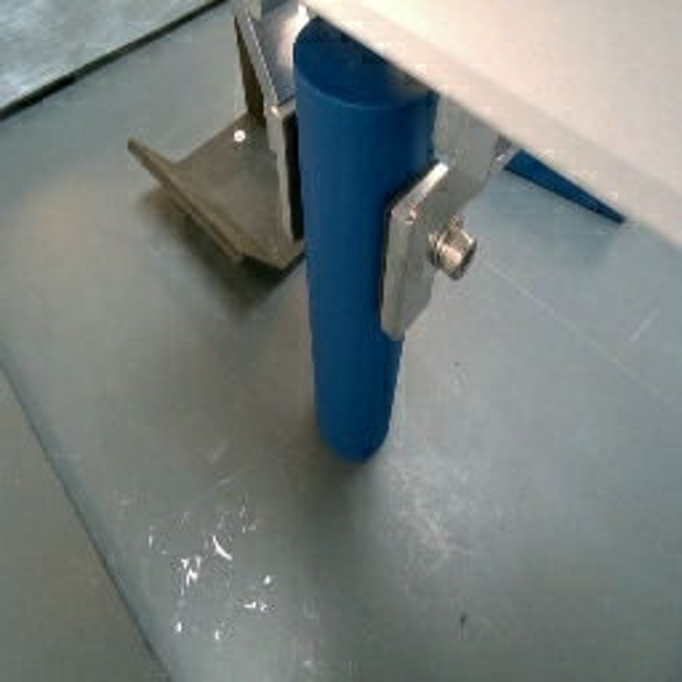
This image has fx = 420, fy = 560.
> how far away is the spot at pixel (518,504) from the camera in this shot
20.3 centimetres
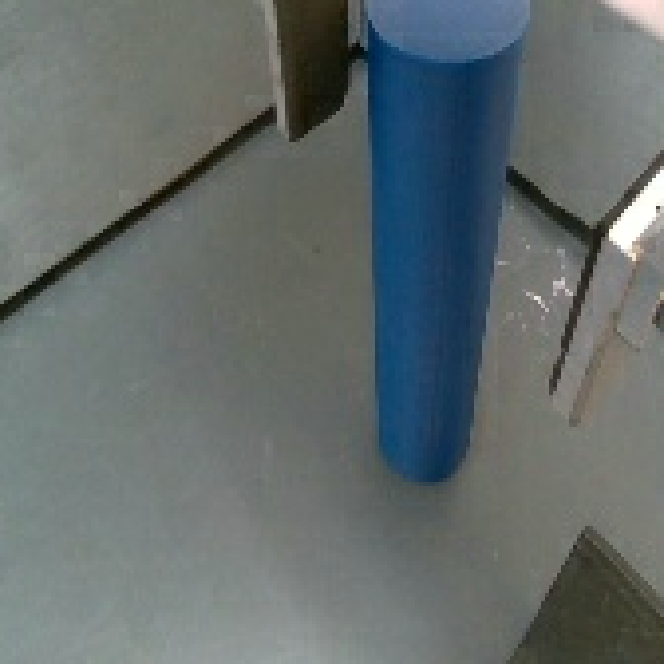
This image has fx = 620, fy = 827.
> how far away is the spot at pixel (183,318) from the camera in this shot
30.6 centimetres
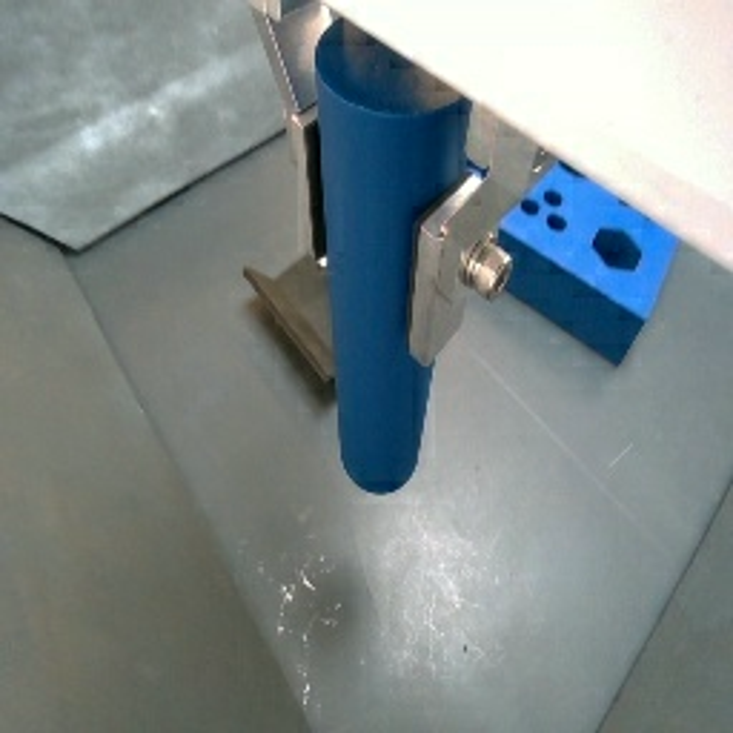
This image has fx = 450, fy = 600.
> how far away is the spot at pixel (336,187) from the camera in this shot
11.5 centimetres
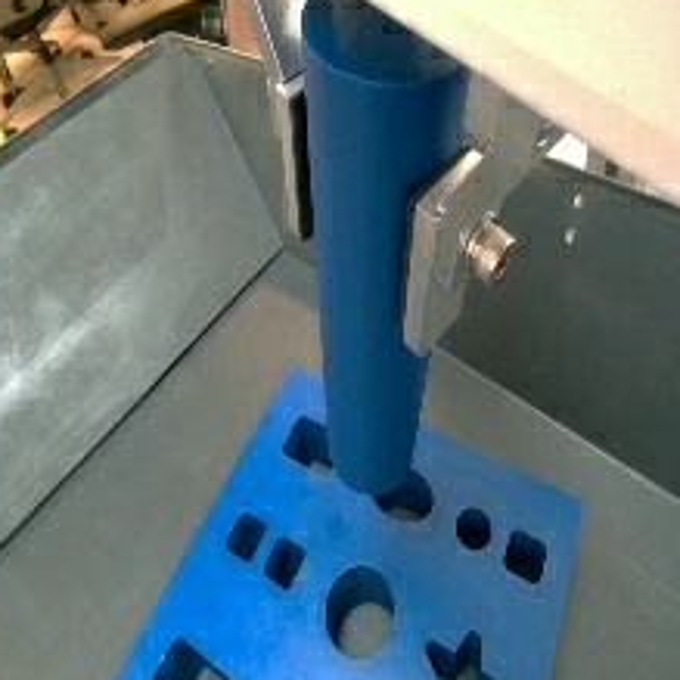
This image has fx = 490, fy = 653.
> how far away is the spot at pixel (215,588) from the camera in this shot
31.2 centimetres
